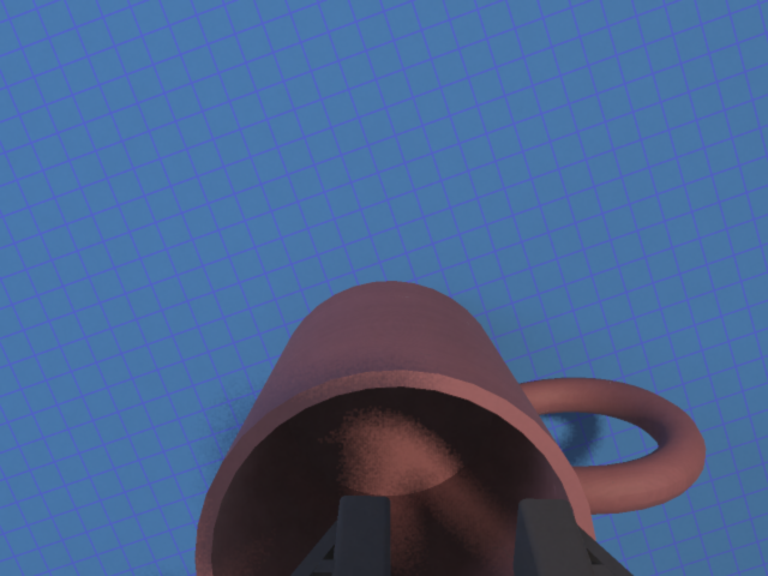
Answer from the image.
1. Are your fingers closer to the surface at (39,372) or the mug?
The mug.
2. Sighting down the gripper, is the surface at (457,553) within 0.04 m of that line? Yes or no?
No.
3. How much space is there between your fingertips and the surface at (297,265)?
0.132 m.
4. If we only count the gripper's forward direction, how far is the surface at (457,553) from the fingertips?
0.066 m.
